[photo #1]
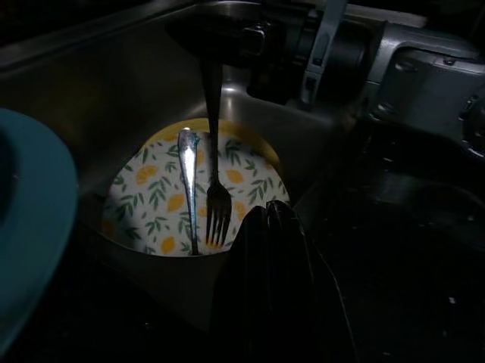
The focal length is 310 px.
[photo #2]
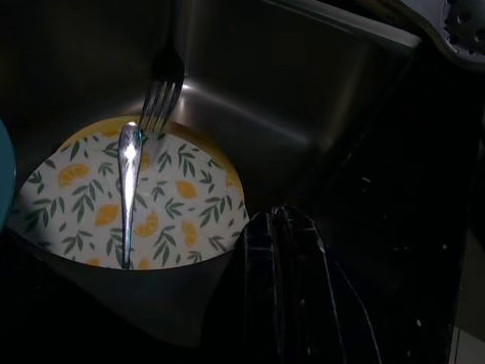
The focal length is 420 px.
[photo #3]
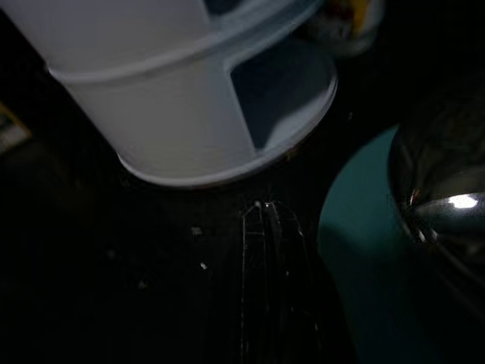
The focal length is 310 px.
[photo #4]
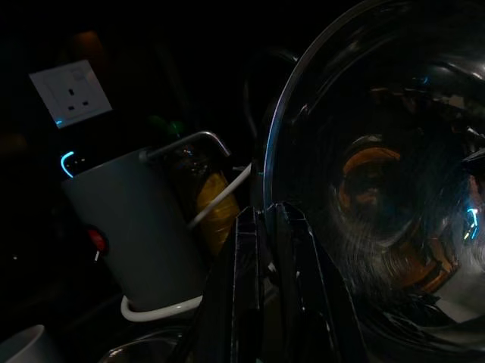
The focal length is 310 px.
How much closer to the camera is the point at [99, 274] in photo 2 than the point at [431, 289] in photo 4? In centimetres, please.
2.2

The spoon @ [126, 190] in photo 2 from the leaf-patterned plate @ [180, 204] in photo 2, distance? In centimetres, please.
4.7

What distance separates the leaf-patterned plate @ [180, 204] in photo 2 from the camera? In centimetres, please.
35.7

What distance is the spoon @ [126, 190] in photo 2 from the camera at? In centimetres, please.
34.2

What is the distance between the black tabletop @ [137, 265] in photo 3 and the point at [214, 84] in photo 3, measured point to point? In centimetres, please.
14.9

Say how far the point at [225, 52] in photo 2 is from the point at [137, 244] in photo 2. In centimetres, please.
27.1

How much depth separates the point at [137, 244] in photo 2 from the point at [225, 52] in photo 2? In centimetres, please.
16.0

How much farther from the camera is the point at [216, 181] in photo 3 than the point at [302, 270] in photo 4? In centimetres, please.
17.9

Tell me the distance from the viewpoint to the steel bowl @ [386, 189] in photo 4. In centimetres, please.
15.7

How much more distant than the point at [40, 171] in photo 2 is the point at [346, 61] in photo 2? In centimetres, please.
11.6

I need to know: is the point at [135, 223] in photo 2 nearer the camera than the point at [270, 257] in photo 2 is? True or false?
False

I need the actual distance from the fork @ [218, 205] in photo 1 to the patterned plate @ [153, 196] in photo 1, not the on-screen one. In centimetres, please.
6.7

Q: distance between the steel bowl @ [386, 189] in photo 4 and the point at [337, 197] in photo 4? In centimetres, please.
3.0

